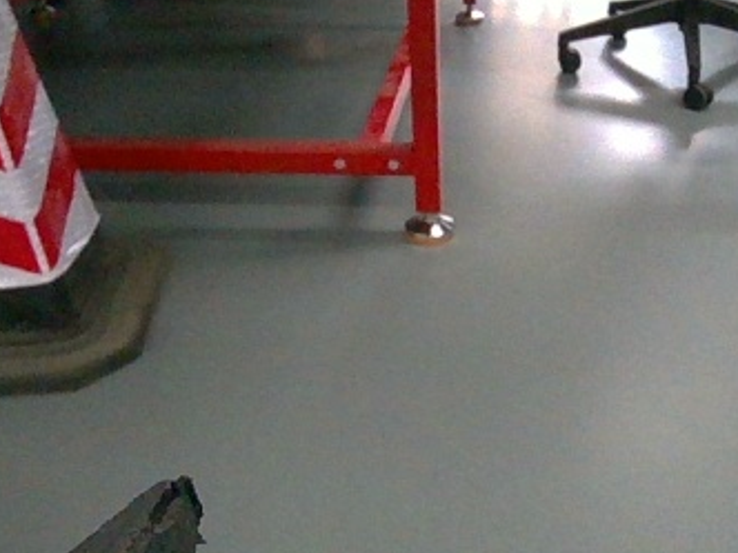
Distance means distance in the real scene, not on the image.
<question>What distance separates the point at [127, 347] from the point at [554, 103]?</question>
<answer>3.8 feet</answer>
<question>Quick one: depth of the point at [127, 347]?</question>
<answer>3.8 feet</answer>
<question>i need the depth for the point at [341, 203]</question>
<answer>5.0 feet</answer>
